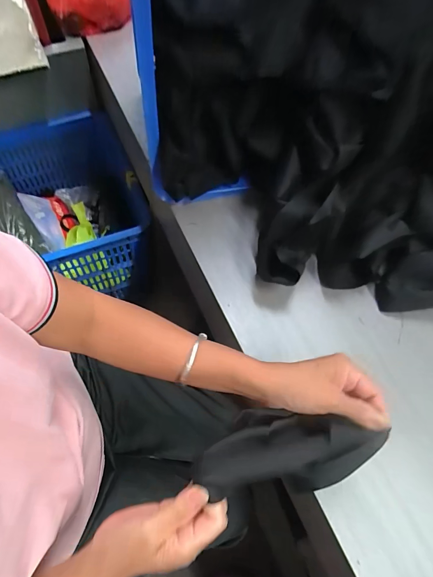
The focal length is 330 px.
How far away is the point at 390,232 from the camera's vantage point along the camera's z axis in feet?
1.57

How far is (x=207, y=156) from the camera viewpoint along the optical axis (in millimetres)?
565

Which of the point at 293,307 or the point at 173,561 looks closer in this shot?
the point at 173,561

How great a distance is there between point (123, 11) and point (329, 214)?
2.227 feet

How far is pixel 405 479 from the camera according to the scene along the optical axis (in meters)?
0.41

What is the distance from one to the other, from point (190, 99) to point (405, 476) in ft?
1.87

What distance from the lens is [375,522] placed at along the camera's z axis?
1.233ft

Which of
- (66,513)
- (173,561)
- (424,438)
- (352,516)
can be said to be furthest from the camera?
(424,438)

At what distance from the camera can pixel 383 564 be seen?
13.93 inches

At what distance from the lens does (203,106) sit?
1.663 ft

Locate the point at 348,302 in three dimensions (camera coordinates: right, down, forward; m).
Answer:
(0.194, 0.034, 0.531)

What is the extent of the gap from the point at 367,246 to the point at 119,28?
2.418ft

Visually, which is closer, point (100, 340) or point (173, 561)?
point (173, 561)

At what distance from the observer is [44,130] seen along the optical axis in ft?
2.83

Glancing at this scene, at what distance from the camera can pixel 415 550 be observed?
0.37m

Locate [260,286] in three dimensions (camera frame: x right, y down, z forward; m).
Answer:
(0.063, 0.008, 0.531)

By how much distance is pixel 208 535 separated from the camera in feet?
0.83

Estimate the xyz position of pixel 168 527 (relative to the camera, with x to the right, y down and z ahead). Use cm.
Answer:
(-4.3, 21.3, 25.0)

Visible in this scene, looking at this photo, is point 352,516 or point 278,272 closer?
point 352,516

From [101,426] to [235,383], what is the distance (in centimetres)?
24.7

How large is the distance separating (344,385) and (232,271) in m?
0.26

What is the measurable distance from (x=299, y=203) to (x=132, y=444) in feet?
1.47

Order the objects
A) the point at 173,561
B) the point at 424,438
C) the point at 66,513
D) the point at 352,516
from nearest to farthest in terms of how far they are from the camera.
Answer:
the point at 173,561
the point at 66,513
the point at 352,516
the point at 424,438
